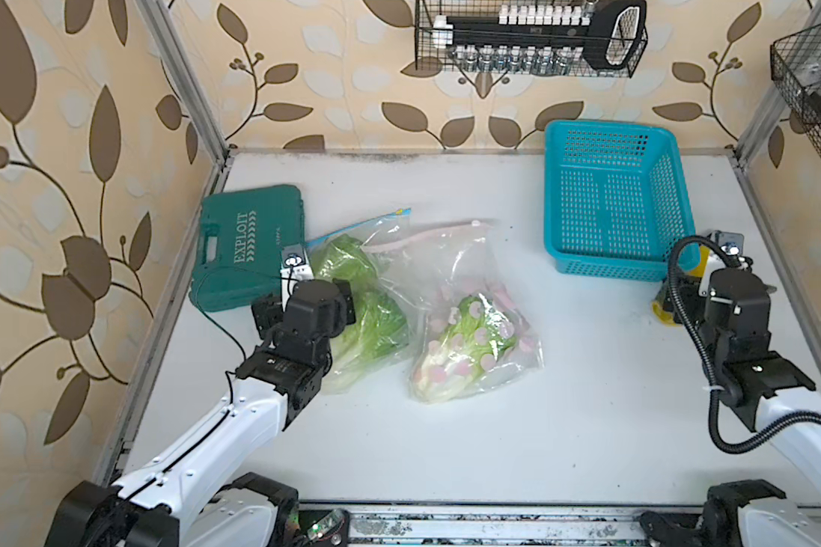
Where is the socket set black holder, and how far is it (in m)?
(608, 31), 0.849 m
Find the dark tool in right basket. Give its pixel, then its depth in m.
(817, 104), 0.773 m
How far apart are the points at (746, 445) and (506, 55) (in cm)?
62.7
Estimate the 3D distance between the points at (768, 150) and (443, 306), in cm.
82.8
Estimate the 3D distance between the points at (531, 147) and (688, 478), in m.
0.707
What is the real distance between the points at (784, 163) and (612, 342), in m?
0.563
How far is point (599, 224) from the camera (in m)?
1.106
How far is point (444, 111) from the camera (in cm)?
117.9
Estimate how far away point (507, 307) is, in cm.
89.1
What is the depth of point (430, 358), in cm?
84.4
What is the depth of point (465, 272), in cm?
99.9
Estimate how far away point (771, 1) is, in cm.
98.5
